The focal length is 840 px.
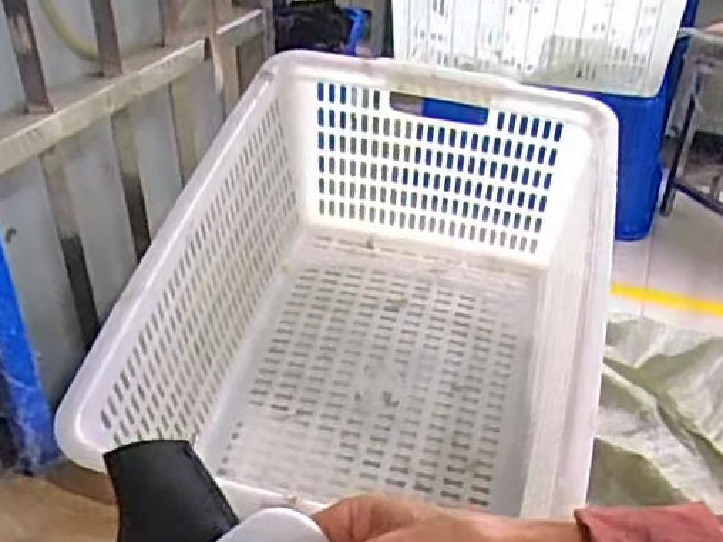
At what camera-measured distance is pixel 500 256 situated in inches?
42.20

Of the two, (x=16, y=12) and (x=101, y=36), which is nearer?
(x=16, y=12)

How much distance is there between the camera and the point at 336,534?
405 millimetres

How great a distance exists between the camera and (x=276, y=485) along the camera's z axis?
33.51 inches

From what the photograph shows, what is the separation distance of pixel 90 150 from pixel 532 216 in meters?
0.512

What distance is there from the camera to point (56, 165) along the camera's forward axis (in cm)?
82.5

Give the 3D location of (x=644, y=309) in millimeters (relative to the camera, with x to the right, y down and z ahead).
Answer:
(663, 90, 1935)

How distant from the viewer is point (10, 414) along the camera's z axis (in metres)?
0.617

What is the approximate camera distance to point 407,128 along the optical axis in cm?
100.6

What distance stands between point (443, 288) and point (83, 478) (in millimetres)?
529

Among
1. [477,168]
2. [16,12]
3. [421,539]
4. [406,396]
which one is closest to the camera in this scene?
[421,539]

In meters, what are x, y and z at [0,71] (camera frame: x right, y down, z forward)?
(-0.298, -0.165, 0.728)

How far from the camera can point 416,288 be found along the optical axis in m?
1.040

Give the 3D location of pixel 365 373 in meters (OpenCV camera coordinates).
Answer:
(0.005, 0.116, 0.947)

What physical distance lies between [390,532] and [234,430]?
0.517 metres

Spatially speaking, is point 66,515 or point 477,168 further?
point 477,168

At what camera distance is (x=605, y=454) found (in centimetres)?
81.2

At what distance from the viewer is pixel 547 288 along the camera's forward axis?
1036mm

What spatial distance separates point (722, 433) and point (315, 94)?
60.8cm

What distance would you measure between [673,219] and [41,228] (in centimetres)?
193.3

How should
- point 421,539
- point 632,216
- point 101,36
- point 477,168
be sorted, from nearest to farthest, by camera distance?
point 421,539
point 101,36
point 477,168
point 632,216

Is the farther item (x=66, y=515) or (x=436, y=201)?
(x=436, y=201)

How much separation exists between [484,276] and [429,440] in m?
0.278
